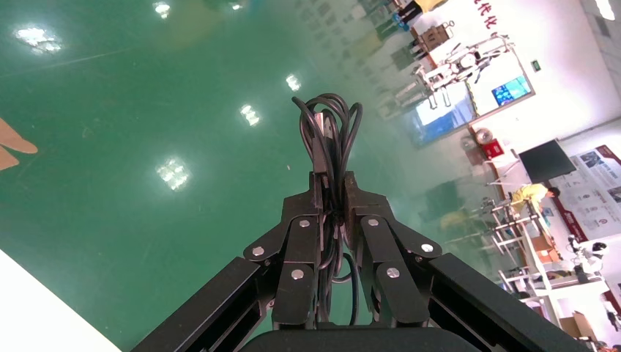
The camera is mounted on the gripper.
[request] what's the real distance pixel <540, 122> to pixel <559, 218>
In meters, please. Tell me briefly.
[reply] The distance separating pixel <540, 122> and pixel <559, 218> is roughly 1.294 m.
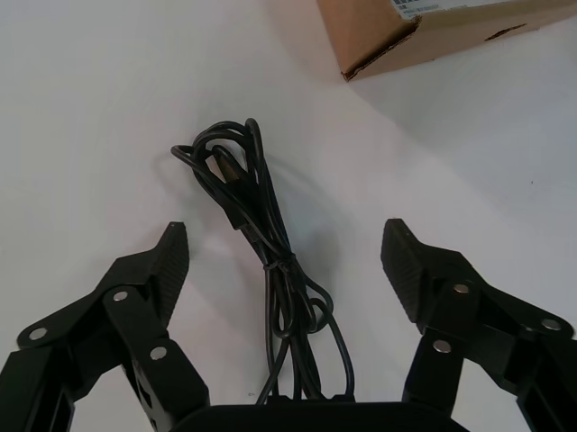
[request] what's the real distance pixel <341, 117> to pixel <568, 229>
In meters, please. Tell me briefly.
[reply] The distance separating pixel <341, 117> and pixel <568, 229> is roughly 0.172 m.
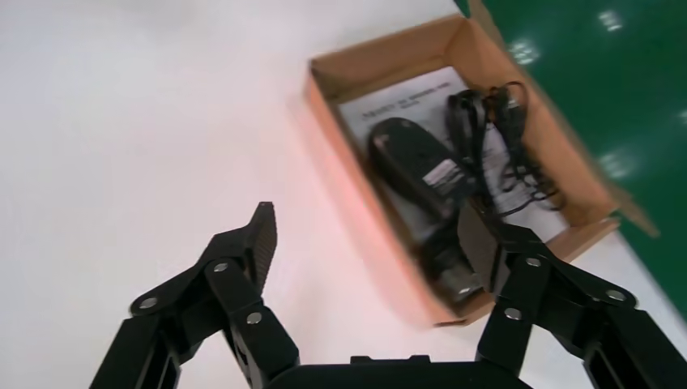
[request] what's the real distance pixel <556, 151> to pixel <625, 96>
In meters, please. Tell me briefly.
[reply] The distance separating pixel <556, 151> and pixel <625, 96> is roughly 0.245 m.
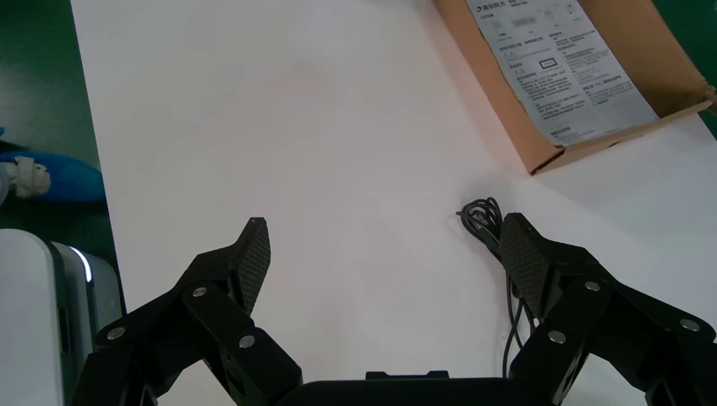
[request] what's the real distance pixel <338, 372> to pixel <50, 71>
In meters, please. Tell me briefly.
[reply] The distance separating pixel <338, 372> and pixel <50, 71> is roughly 1.380 m.
